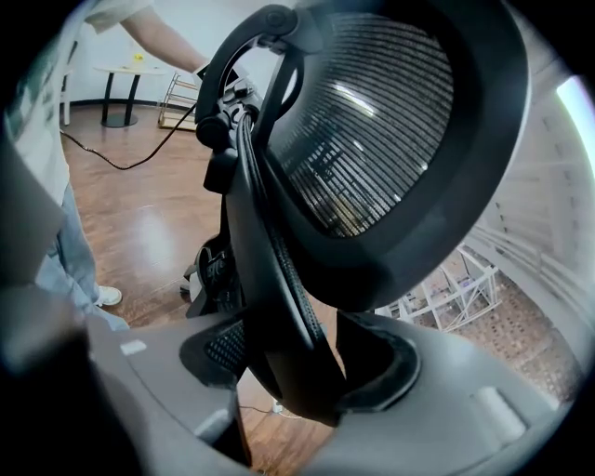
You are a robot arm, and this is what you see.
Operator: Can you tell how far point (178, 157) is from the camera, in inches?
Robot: That's 48.3 inches.
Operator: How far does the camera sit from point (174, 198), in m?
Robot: Maybe 1.015 metres.
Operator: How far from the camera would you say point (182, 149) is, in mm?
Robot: It's 1319 millimetres away.
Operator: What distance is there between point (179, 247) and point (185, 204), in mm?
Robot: Around 447 millimetres.
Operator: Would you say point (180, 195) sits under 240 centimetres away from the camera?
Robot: Yes
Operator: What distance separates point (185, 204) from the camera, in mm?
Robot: Close to 1072 millimetres.
